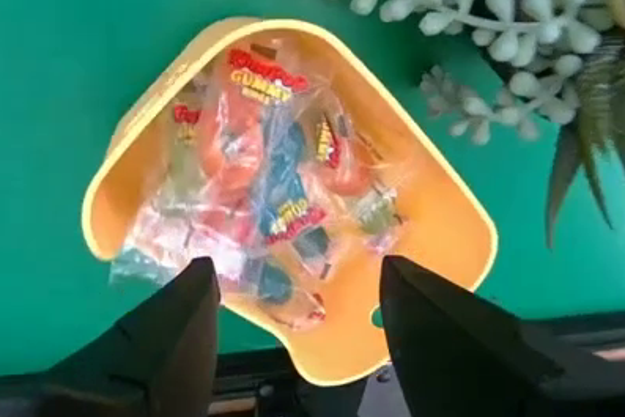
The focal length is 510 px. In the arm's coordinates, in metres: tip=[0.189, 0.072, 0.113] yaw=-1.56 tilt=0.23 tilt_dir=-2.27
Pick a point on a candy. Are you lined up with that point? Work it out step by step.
Candy: at (276, 189)
Spot straight below the gripper: (245, 162)
Offset right in the picture ≈ 0.013 m
Offset up in the picture ≈ -0.015 m
Picture right, in the arm's axes = (cos(yaw), sin(yaw)) = (cos(-1.56), sin(-1.56)) = (0.011, -1.000)
Picture up, in the arm's axes = (-sin(yaw), cos(yaw)) = (1.000, 0.011)
Move = offset right · picture right + offset up · picture up = 0.013 · (0.011, -1.000) + (-0.015) · (1.000, 0.011) = (-0.015, -0.013) m
New position = tip + move = (0.189, 0.072) + (-0.015, -0.013) = (0.174, 0.059) m
Length of the move = √((-0.015)² + (-0.013)²) = 0.01985 m
Lined up (within 0.02 m)? 0.01985 < 0.02, so yes
